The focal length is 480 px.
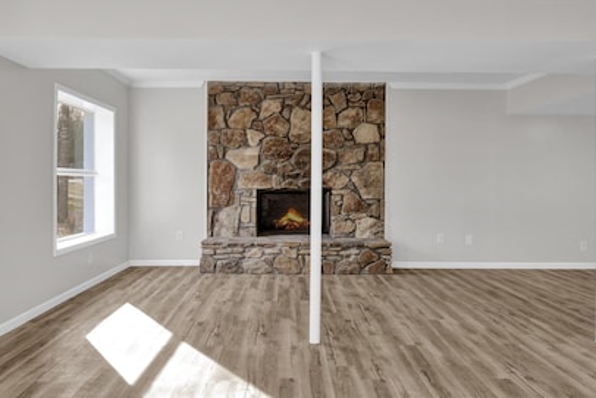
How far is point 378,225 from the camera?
266 inches

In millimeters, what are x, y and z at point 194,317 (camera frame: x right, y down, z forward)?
(-918, 1051, 4221)

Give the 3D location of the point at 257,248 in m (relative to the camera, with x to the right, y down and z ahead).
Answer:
(-0.53, 0.65, 6.22)

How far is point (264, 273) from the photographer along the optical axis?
6.22 metres

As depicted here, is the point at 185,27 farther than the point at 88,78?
No

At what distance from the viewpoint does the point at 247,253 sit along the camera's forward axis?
6.22m

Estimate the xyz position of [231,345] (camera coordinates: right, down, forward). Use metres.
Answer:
(-0.49, 1.07, 3.50)

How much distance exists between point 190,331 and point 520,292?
3.63m

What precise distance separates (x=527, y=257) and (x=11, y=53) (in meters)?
6.63

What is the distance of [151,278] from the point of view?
5.87 m

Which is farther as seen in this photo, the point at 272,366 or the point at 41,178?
the point at 41,178

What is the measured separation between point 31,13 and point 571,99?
546 cm

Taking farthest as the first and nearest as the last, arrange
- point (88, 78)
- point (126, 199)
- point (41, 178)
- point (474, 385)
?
point (126, 199)
point (88, 78)
point (41, 178)
point (474, 385)

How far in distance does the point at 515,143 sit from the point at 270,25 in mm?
4775

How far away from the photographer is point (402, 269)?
6641 millimetres

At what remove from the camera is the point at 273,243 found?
6262 millimetres

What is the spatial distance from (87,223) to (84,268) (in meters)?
0.91

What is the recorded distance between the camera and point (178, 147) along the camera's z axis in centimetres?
673

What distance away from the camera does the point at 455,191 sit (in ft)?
22.3

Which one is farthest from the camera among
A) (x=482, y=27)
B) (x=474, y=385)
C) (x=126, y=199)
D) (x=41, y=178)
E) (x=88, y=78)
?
(x=126, y=199)

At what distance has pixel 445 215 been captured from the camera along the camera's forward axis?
268 inches

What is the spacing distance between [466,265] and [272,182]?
2968mm
